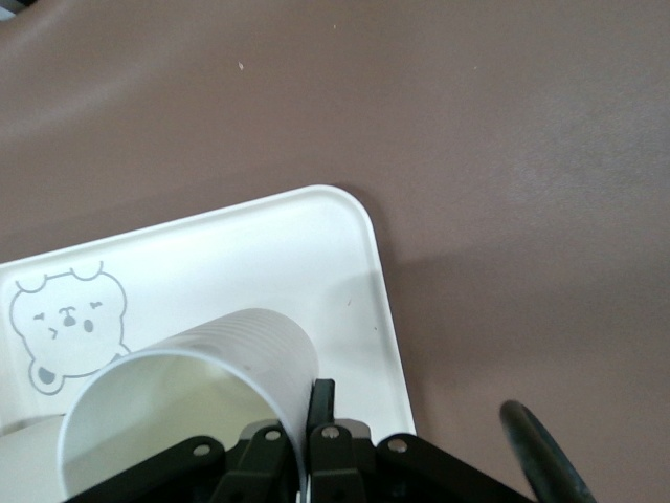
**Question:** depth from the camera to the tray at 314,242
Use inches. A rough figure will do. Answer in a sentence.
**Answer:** It's 10 in away.

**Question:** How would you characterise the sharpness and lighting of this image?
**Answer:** Slightly soft, with dim, diffuse lighting.

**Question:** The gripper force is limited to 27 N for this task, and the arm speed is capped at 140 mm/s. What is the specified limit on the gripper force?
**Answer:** 27 N

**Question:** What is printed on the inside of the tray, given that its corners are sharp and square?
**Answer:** The tray's visible corner is rounded rather than sharp and square, and a cartoon bear is printed on it.

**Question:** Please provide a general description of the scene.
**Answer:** A white tray with rounded corners and a grey line drawing of a bear rests on a brown surface. A white, ribbed cup lies on its side over the tray, with its open end facing the camera. Black gripper parts are visible along the bottom edge, and a dark, curved object appears at the lower right.

